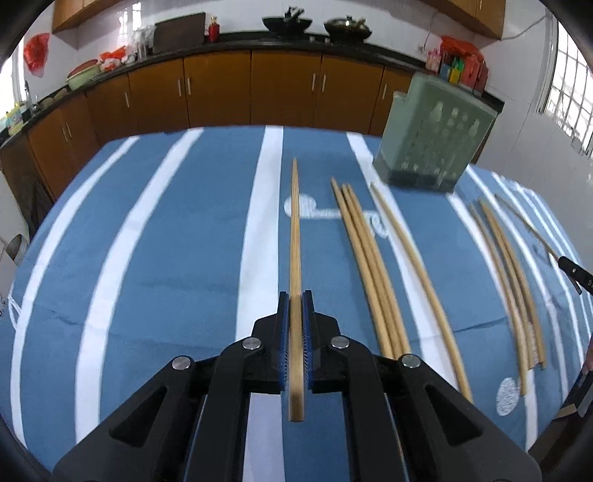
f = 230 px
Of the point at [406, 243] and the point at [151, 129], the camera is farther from the point at [151, 129].
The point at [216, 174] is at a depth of 9.6 inches.
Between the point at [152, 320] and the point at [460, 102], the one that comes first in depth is the point at [152, 320].
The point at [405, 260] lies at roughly 7.4 inches from the camera.
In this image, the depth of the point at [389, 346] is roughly 5.3 inches.
